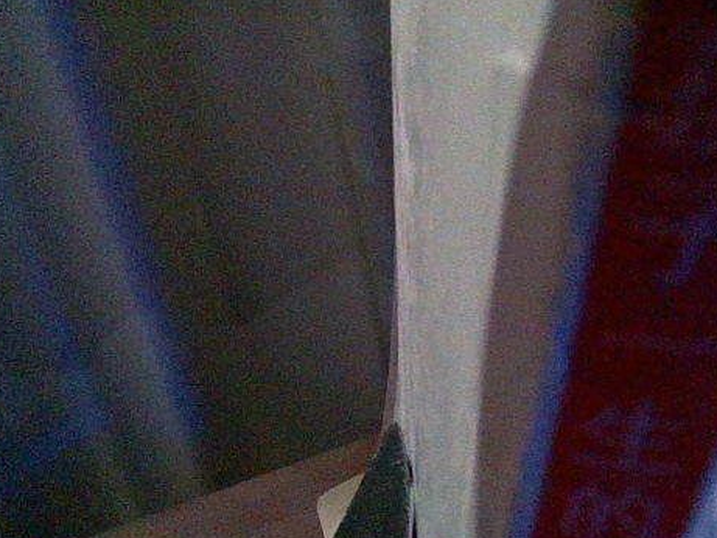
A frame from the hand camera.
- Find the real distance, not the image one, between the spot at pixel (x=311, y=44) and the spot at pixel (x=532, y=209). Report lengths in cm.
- 39.6 centimeters.
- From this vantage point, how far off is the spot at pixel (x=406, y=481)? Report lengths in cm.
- 7.7 centimeters.
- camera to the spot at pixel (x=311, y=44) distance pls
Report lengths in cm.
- 42.8 centimeters.
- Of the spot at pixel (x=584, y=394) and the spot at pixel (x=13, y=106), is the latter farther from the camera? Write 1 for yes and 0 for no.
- 1
